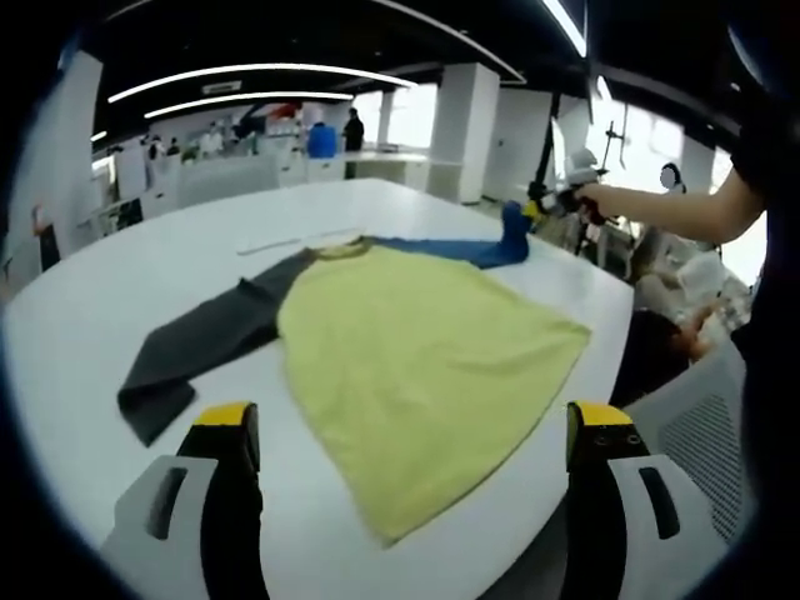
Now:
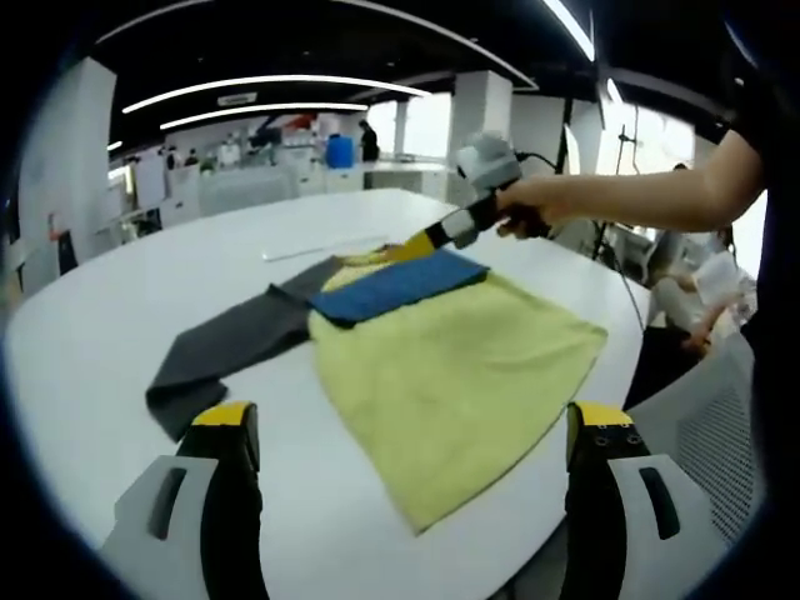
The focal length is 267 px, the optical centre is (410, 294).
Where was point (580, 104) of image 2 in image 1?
[568, 99]
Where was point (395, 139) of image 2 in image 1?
[379, 129]
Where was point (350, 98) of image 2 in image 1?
[336, 87]
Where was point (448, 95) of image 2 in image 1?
[434, 86]
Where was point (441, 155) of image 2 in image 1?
[425, 146]
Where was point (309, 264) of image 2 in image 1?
[281, 257]
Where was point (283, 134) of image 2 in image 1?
[266, 123]
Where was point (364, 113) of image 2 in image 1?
[349, 102]
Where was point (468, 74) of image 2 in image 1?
[455, 66]
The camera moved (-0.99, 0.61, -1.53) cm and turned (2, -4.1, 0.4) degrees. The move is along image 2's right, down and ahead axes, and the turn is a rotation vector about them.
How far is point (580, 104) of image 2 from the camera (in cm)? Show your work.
Match in image 1: (568, 99)
Lens distortion: too large to triangulate
Estimated depth ~ 312.9 cm
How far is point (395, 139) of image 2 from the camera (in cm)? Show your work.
Match in image 1: (379, 129)
Lens distortion: too large to triangulate
Estimated depth ~ 557.4 cm
